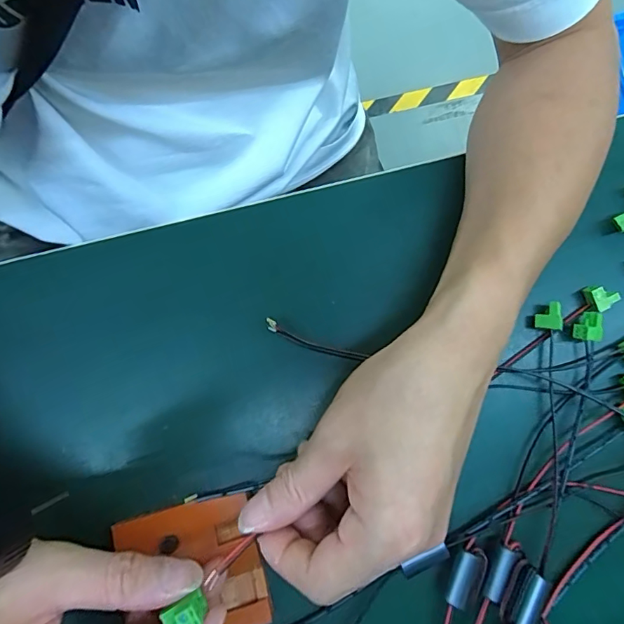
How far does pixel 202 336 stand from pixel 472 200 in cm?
19.5

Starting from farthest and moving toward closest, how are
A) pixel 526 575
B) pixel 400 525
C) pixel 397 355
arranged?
1. pixel 526 575
2. pixel 397 355
3. pixel 400 525

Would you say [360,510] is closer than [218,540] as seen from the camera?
Yes

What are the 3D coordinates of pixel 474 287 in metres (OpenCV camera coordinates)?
(0.078, -0.012, 0.218)

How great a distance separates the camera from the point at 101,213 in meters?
0.388

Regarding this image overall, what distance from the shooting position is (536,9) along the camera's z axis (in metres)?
0.233

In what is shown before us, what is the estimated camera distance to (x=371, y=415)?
216mm

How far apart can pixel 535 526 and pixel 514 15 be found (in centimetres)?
30.1

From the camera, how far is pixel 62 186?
0.371m

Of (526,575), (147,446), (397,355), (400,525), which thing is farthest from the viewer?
(147,446)

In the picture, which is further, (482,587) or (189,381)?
(189,381)

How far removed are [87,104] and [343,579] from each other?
12.22 inches

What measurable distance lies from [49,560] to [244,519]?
8.0 centimetres

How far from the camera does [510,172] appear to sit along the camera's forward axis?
242mm

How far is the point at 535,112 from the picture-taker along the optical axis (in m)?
0.243

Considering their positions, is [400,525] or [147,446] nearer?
[400,525]

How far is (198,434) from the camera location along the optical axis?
312 millimetres

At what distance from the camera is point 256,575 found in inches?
11.53

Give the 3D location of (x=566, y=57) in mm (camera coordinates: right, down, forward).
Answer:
(150, -150, 245)

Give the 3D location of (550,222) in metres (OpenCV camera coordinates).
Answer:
(0.127, -0.048, 0.233)

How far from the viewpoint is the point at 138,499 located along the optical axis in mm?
308

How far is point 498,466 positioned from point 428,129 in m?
1.013

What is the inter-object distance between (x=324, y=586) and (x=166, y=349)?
0.570 ft
